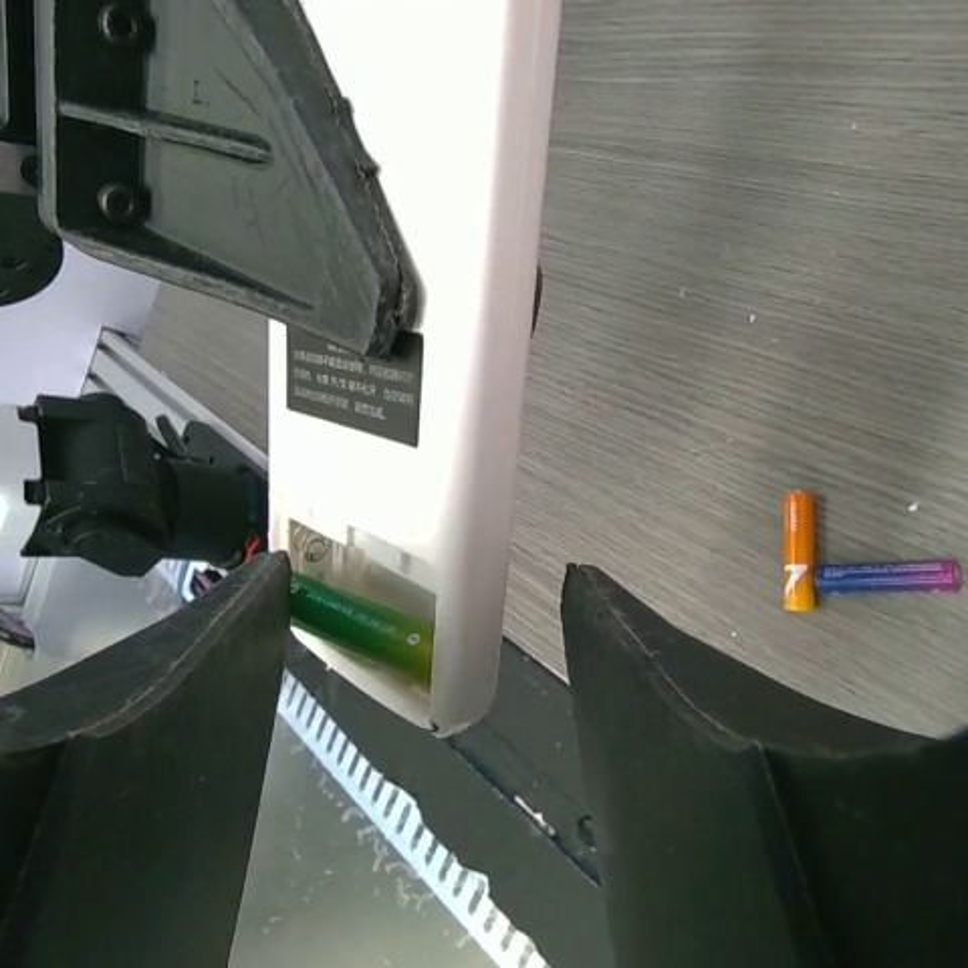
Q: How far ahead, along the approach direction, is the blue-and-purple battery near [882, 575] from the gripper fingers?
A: approx. 2.5 inches
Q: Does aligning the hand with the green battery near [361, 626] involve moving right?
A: no
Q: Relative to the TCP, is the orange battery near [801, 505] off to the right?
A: yes
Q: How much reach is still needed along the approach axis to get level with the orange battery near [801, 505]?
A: approx. 3.7 inches
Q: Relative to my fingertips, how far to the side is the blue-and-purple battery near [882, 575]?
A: 5.9 inches right
